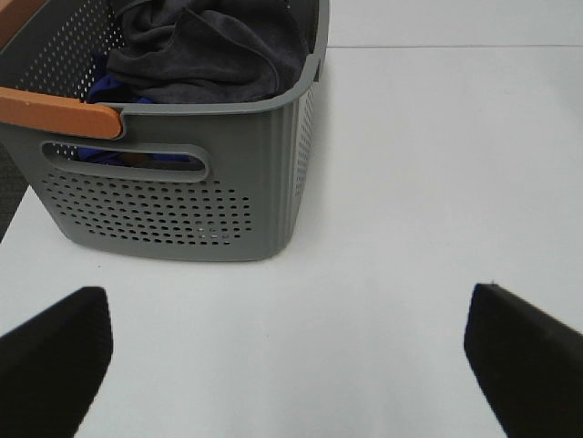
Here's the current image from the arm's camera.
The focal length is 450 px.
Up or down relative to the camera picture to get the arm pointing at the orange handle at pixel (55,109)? Up.
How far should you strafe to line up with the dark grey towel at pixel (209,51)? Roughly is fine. Left by 8 centimetres.
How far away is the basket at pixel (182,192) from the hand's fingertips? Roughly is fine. 24 centimetres.
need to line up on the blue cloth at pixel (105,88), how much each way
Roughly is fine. Left by 19 centimetres, up by 1 centimetre.
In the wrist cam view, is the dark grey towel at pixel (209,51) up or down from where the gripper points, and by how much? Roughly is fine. Up by 5 centimetres.
